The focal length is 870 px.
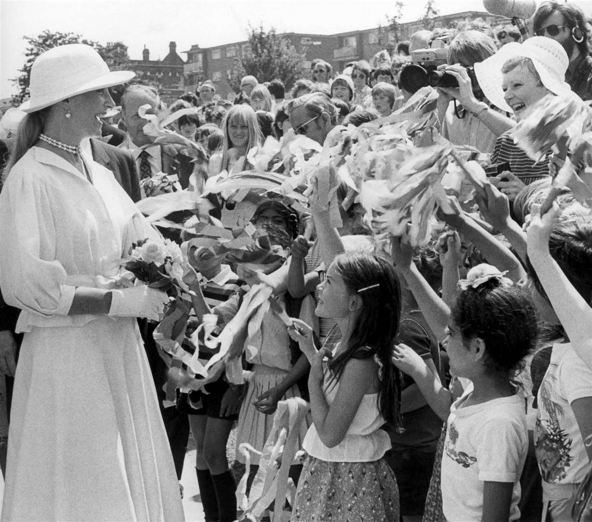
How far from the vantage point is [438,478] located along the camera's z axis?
8.66 feet

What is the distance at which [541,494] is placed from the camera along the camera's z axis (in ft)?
8.64

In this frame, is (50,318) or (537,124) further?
(50,318)

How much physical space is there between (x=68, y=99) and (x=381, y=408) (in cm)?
159

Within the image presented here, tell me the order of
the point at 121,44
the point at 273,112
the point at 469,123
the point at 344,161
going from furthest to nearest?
the point at 121,44, the point at 273,112, the point at 469,123, the point at 344,161

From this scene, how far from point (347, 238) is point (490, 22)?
6.31 metres

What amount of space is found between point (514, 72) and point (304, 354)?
1.35 m

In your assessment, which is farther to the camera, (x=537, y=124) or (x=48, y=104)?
(x=48, y=104)

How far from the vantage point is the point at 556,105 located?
7.57 ft

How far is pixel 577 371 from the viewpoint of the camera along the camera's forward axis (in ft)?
7.14

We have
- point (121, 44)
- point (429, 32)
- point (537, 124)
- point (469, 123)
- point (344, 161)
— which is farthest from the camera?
point (121, 44)

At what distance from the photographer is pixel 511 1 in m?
5.16

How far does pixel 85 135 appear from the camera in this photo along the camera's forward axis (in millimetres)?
3268

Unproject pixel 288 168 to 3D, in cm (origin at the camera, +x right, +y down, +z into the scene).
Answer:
(-3, -37, 346)

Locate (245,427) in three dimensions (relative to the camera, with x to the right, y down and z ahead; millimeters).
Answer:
(-225, 733, 3826)

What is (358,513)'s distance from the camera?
2.74 m

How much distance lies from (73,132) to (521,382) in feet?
6.02

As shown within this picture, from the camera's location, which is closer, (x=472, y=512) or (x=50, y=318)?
(x=472, y=512)

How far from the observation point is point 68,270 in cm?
312

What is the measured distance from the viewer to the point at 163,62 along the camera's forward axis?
155ft

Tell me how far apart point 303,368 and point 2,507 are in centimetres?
127

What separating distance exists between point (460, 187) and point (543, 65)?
76cm

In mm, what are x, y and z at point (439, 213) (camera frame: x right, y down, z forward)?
(429, -142, 2588)
